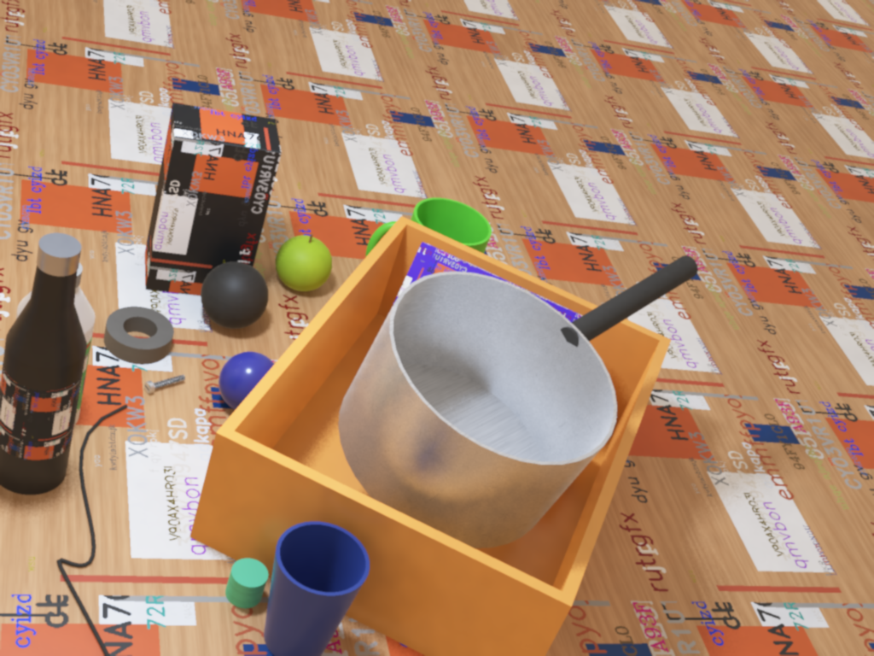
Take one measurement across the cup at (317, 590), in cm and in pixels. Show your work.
True size ≈ 6.4 cm
Opposite edges: (270, 584), (355, 596)
Size in the image = √((355 − 270)² + (596 − 584)²) = 86 px
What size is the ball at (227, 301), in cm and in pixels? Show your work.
True size ≈ 6.5 cm
Opposite edges: (211, 318), (258, 271)
Size in the image = √((258 − 211)² + (318 − 271)²) = 66 px
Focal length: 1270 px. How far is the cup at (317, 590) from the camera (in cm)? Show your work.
Depth = focal length × true size / size in the image = 1270 × 6.4 / 86 = 94.5 cm
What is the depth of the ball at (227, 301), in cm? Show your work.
Depth = focal length × true size / size in the image = 1270 × 6.5 / 66 = 125.1 cm
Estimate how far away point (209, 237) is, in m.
1.257
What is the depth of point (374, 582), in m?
1.003
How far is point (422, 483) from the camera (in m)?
0.969
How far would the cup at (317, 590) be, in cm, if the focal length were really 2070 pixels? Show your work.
Depth = focal length × true size / size in the image = 2070 × 6.4 / 86 = 154.0 cm
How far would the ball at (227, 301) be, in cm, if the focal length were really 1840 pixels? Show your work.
Depth = focal length × true size / size in the image = 1840 × 6.5 / 66 = 181.2 cm
